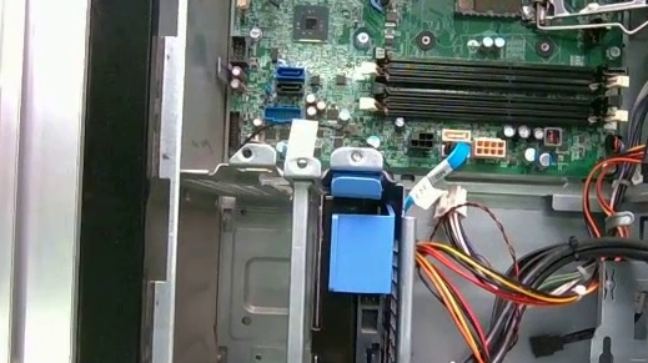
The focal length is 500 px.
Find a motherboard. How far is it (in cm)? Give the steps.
Location: (383, 29)
Edge pixels: (231, 43), (622, 47)
Size in pixels = sqrt((622 - 231)^2 + (47 - 43)^2) = 391 px
Real size ≈ 24.2 cm
Distance = focal length * real size / size in pixels = 500 * 24.2 / 391 = 30.9 cm
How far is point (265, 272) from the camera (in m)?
0.317
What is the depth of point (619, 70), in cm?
29.7
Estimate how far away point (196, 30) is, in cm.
24.7
